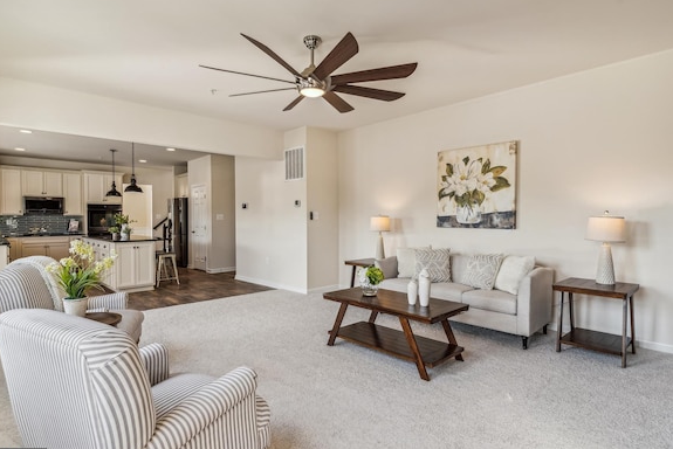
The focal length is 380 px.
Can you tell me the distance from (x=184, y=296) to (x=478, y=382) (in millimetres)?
4728

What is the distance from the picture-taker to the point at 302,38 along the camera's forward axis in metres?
3.16

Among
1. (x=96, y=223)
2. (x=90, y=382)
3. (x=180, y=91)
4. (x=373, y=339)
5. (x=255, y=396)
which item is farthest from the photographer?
(x=96, y=223)

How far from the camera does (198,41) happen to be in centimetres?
322

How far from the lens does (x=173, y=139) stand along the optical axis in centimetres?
528

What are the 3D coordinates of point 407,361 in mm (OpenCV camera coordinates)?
(613, 1179, 3253)

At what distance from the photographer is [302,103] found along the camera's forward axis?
495cm

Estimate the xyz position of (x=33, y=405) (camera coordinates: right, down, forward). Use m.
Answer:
(-1.23, 0.73, 1.56)

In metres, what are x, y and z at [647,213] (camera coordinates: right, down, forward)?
(2.98, -0.11, 3.61)

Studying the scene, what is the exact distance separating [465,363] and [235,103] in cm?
404

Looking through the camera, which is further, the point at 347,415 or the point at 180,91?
the point at 180,91

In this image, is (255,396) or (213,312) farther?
(213,312)

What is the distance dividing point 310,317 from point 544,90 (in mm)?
3811

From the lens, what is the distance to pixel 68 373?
1285mm

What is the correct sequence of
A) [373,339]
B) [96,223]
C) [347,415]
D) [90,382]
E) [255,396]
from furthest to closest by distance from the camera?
[96,223]
[373,339]
[347,415]
[255,396]
[90,382]

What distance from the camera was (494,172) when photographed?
463cm

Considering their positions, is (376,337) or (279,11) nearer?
(279,11)

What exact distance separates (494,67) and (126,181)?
9.64 m

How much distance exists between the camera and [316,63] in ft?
12.0

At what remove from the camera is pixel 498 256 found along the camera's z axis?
4.34 m

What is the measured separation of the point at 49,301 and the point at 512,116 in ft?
16.3

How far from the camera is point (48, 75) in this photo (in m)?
4.03

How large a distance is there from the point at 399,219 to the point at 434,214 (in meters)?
0.63
